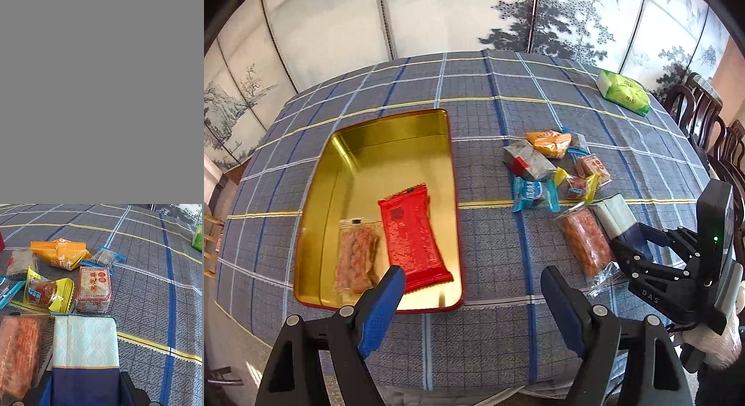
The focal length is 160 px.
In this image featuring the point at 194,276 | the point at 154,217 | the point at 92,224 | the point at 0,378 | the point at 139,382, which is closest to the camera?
the point at 0,378

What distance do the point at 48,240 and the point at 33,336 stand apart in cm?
19.7

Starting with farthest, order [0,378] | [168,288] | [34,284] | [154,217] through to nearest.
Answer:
[154,217] → [168,288] → [34,284] → [0,378]

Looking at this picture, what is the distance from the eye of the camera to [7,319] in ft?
0.407

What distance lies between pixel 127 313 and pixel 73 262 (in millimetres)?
90

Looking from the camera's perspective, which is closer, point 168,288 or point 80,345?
point 80,345

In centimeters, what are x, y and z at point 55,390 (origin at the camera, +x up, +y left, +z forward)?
(-5.7, 3.0, 9.3)

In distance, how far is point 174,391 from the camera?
0.374 feet

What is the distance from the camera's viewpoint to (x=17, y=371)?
3.84 inches

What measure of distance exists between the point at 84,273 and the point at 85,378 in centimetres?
10.3

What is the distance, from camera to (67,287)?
0.463ft

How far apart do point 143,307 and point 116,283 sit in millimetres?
44

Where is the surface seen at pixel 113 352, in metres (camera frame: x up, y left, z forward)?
(-0.036, -0.010, 0.117)

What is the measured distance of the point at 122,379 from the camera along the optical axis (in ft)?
0.324

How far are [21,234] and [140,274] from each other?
25.1cm

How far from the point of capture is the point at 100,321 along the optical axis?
133 millimetres

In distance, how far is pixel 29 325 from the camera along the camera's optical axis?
0.413 feet

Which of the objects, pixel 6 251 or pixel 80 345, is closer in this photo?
pixel 80 345

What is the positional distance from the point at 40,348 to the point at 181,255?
28.3 cm

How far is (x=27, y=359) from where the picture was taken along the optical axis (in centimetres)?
10.6

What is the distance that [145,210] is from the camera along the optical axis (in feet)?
1.479

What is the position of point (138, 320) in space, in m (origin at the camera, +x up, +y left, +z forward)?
(-0.015, -0.038, 0.159)

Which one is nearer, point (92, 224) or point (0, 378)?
point (0, 378)
